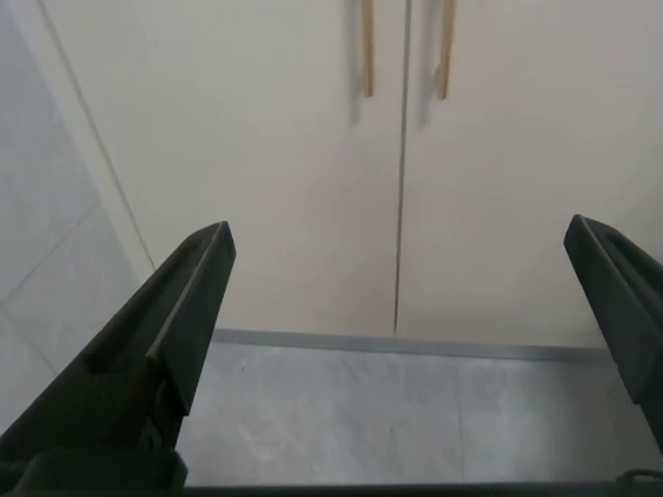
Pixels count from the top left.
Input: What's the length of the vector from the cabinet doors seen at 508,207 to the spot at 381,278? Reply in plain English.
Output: The distance from the cabinet doors seen at 508,207 to the spot at 381,278 is 22.2 centimetres.
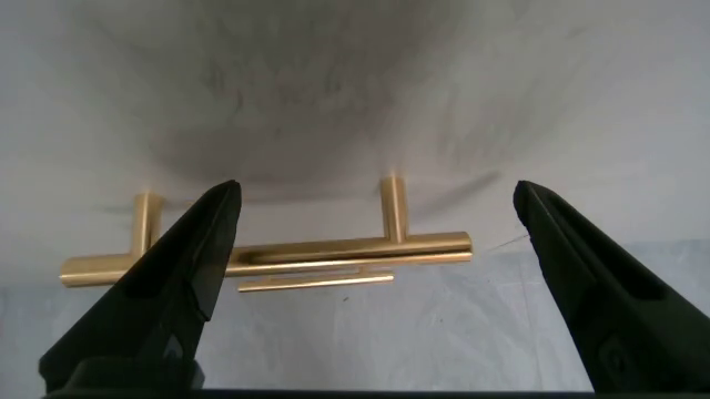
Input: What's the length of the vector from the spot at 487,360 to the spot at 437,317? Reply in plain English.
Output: The distance from the spot at 487,360 to the spot at 437,317 is 8.8 centimetres.
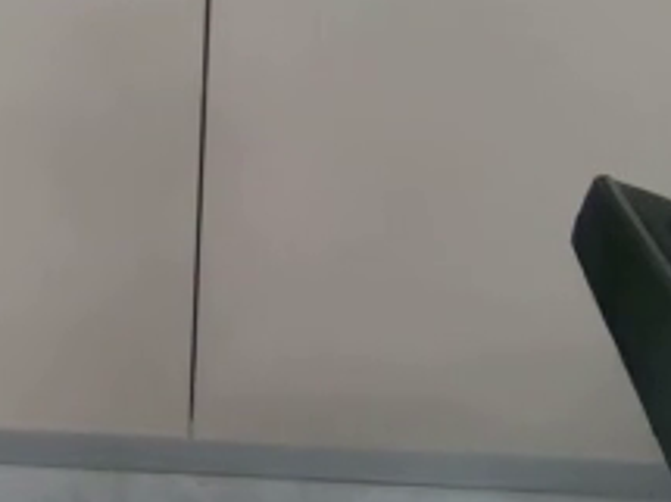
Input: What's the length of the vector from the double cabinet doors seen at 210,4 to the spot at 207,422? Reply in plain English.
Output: The distance from the double cabinet doors seen at 210,4 to the spot at 207,422 is 34.9 centimetres.
